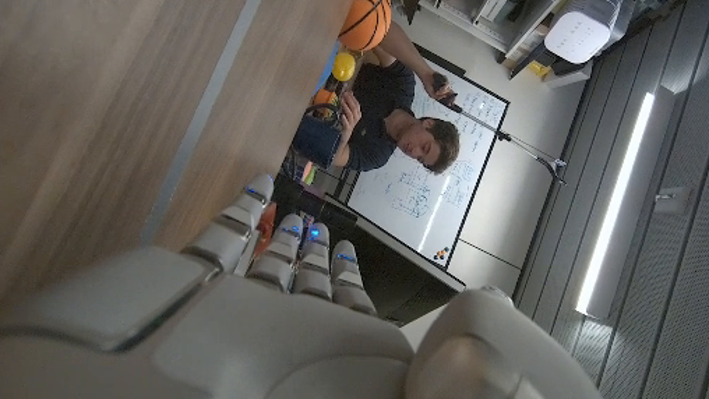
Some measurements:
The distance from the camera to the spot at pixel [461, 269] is 227.9cm.
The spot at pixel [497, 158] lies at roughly 234.4cm from the camera.
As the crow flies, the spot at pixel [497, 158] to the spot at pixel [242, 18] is 242.5cm.
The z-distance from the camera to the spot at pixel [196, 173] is 26.4cm.
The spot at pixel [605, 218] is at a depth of 159.9cm.
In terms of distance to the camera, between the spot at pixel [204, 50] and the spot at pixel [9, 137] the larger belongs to the spot at pixel [204, 50].
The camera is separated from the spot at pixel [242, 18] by 24.3cm.
